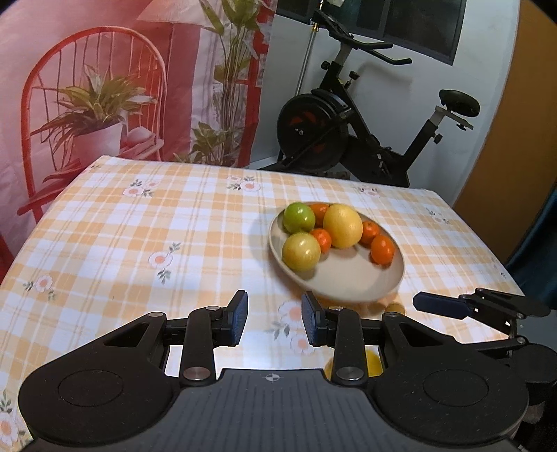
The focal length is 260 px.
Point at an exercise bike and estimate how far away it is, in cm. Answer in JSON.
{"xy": [314, 121], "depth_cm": 131.5}
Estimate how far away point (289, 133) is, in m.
1.462
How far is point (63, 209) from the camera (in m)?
0.332
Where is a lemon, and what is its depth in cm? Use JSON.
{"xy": [341, 220], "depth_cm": 33.9}
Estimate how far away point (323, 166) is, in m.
1.425
